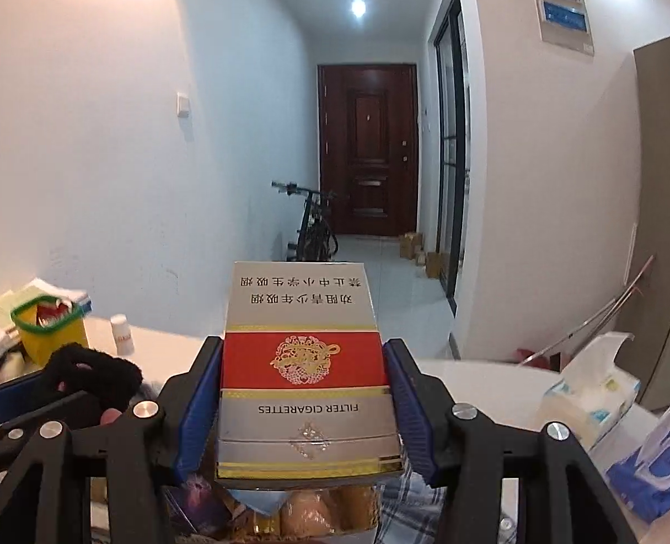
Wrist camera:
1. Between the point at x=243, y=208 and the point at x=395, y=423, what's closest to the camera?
The point at x=395, y=423.
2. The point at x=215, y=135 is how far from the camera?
Approximately 1.47 m.
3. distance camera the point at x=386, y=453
Approximately 0.09 m.
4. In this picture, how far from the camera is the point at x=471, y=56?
Approximately 1.30 m.
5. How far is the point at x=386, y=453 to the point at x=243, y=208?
Approximately 1.93 m.
